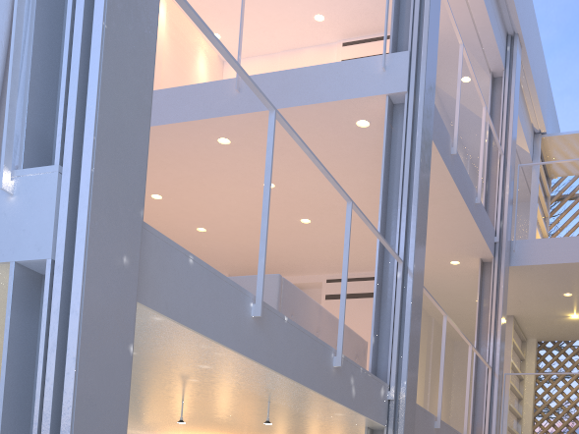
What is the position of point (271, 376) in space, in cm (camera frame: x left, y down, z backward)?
(6, 43, -228)

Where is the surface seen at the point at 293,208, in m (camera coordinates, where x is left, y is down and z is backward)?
(-0.02, -0.03, -4.68)

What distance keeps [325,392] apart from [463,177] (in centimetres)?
214

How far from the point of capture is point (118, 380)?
1.48 metres

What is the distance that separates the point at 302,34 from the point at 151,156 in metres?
1.55

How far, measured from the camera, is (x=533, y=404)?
6486 mm

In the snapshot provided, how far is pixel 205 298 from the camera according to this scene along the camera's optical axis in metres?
1.93

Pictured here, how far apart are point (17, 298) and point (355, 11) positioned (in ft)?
13.0

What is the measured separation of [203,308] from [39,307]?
45 cm

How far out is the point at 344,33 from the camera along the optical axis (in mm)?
5366

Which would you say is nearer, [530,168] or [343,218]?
[343,218]

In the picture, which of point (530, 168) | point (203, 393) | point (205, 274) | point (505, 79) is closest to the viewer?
point (205, 274)

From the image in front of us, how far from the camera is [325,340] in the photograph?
3423mm

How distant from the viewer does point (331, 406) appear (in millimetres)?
2687

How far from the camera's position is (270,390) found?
2.48 meters

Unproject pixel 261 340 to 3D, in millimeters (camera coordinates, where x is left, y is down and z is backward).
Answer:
(76, 310, -2159)

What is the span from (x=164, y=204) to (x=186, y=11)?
9.48ft

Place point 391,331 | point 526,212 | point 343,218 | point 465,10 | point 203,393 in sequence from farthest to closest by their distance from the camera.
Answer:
point 526,212, point 465,10, point 343,218, point 391,331, point 203,393

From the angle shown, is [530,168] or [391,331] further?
[530,168]

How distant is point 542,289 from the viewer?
5.51 meters

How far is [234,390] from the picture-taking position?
2533 mm

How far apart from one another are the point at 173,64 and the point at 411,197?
2.26 meters

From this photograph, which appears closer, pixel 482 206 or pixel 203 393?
pixel 203 393
